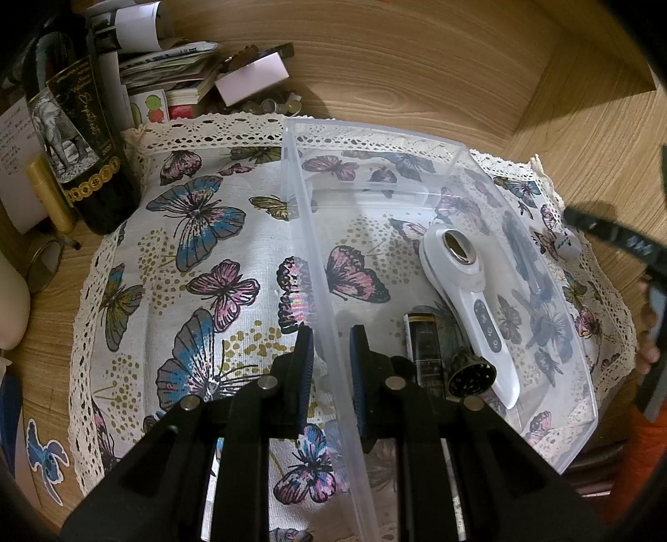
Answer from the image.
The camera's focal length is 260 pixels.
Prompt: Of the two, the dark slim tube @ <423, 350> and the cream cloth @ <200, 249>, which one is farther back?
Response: cream cloth

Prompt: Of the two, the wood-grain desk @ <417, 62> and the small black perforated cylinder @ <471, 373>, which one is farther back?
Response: wood-grain desk

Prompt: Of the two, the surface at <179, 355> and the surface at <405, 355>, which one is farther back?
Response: surface at <405, 355>

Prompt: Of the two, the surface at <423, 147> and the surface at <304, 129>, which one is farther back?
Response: surface at <423, 147>

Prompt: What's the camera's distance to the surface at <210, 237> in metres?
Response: 0.180

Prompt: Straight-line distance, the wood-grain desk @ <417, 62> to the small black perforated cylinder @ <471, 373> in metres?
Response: 0.379

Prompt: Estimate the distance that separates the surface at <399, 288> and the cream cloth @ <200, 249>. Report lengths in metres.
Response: 0.152

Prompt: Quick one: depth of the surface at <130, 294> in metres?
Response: 0.143

